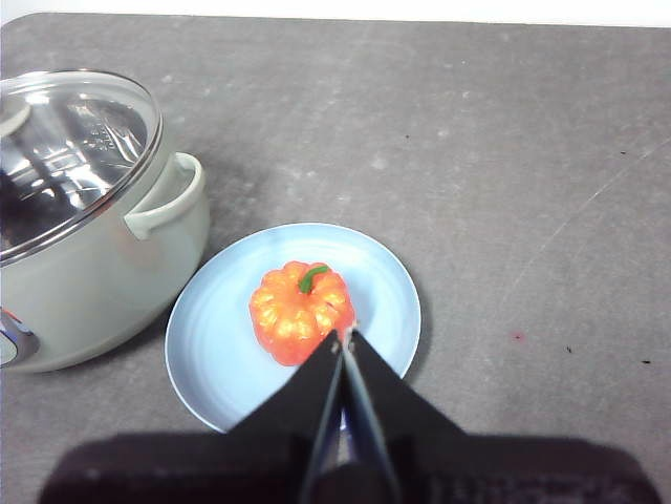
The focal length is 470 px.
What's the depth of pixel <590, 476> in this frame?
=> 53mm.
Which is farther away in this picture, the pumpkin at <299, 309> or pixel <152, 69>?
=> Pixel <152, 69>.
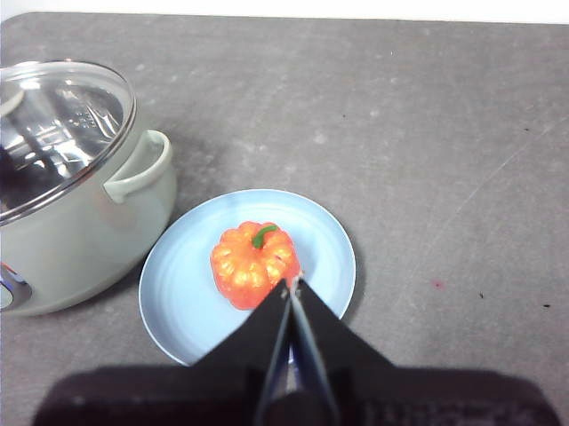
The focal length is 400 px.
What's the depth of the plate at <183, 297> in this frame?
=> 378mm.
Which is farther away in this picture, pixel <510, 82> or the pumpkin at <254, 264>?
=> Pixel <510, 82>.
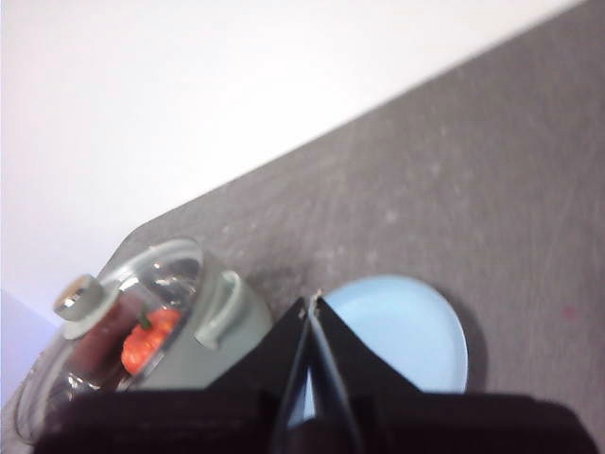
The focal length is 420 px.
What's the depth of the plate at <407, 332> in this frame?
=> 393mm.
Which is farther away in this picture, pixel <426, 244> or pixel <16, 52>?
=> Pixel <16, 52>.
